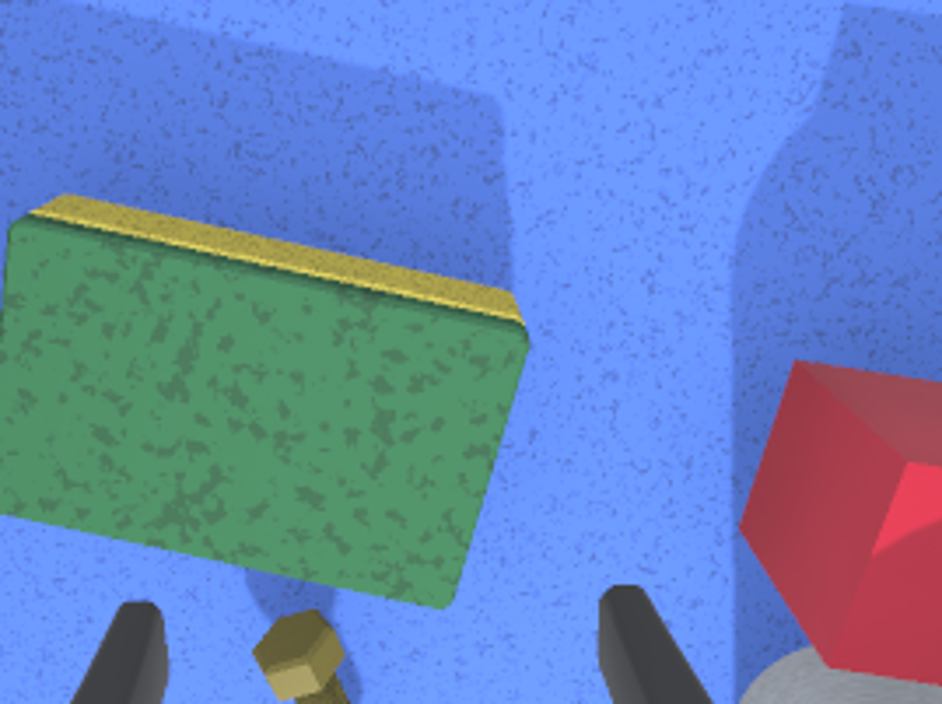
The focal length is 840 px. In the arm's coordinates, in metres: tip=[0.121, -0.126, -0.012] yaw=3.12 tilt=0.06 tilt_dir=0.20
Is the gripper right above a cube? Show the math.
Cube: at (940, 534)
Where the gripper would land: (387, 485)
Gap right in the picture: about 0.096 m
Gap up in the picture: about 0.001 m
Picture right, in the arm's axes = (cos(yaw), sin(yaw)) = (cos(3.12), sin(3.12)) = (-1.000, 0.022)
Picture up, in the arm's axes = (-sin(yaw), cos(yaw)) = (-0.022, -1.000)
Move = gap right * picture right + gap up * picture up = 0.096 * (-1.000, 0.022) + 0.001 * (-0.022, -1.000) = (-0.096, 0.001) m
Target = tip + move = (0.121, -0.126) + (-0.096, 0.001) = (0.025, -0.125) m
Length of the move = sqrt((-0.096)^2 + 0.001^2) = 0.096 m
Lined up (within 0.02 m)? 0.096 >= 0.02, so no
